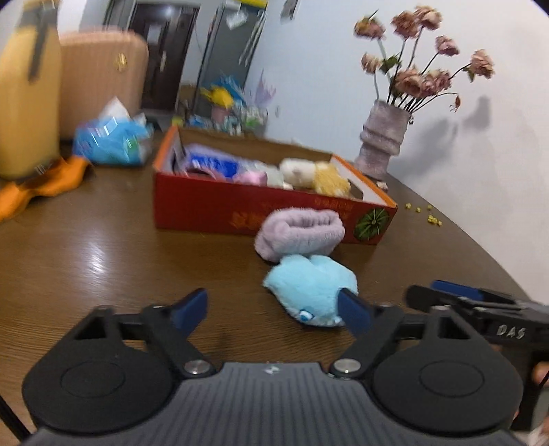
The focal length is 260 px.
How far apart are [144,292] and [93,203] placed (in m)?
0.17

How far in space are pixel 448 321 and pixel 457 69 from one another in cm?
96.1

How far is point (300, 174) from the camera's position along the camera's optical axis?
1.478 ft

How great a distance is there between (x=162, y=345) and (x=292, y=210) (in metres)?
0.22

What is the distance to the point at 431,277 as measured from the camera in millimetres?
354

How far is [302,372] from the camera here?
57mm

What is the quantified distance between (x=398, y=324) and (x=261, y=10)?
3435 millimetres

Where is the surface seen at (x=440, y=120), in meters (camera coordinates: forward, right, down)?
(0.700, 0.583, -0.379)

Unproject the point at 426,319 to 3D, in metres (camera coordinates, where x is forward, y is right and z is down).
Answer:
(0.082, 0.059, 0.035)

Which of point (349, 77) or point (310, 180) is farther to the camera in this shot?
point (349, 77)

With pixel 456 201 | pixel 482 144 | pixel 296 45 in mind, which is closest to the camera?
pixel 482 144

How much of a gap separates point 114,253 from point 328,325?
218mm

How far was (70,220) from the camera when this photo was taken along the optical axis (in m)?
0.24

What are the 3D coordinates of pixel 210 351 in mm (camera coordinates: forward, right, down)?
(174, -48, 92)

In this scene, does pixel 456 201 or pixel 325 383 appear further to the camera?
pixel 456 201

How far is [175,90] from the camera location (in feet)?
12.74

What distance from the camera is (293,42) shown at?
1680 mm

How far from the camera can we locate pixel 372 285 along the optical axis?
0.30 metres

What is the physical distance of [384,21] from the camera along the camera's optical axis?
844mm

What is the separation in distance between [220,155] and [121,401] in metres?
0.41

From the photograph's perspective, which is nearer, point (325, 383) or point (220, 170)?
point (325, 383)

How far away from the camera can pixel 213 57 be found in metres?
2.43

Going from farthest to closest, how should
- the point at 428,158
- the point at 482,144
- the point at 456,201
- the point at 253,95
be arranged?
the point at 253,95, the point at 428,158, the point at 456,201, the point at 482,144
